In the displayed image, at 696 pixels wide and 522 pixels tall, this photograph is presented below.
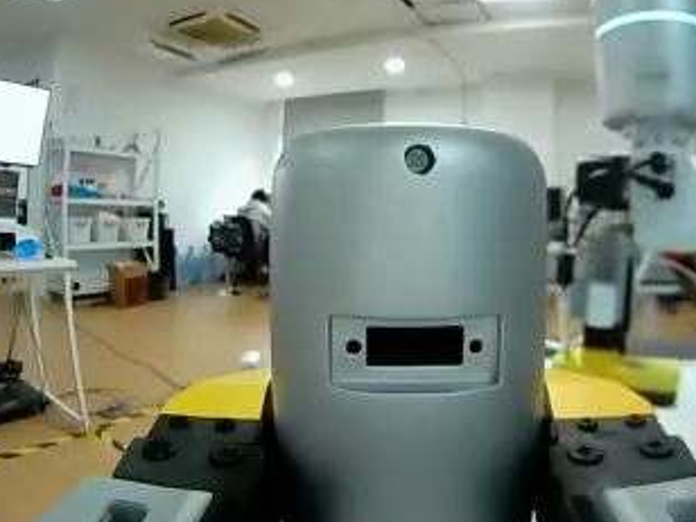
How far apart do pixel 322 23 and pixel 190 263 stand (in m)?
2.952

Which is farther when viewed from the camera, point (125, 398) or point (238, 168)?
point (238, 168)

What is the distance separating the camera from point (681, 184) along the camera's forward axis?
26.8 cm

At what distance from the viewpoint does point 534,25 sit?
3.456 meters

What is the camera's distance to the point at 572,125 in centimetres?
430.9

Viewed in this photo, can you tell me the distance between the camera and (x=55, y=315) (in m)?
3.506

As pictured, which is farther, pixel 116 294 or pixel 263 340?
pixel 116 294

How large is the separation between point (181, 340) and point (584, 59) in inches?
175.73

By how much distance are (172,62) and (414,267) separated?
18.072ft

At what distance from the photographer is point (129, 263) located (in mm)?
4278

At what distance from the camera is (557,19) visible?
334.3cm

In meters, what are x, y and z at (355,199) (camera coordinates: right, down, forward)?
(0.001, -0.010, 0.075)

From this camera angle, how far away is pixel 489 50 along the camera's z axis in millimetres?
4086

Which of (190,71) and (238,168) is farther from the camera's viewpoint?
(238,168)

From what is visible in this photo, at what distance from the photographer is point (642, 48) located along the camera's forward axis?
26.8 cm

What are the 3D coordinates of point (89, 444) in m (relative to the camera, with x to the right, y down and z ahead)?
(-1.093, 0.810, 1.704)

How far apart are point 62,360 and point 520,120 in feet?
15.131
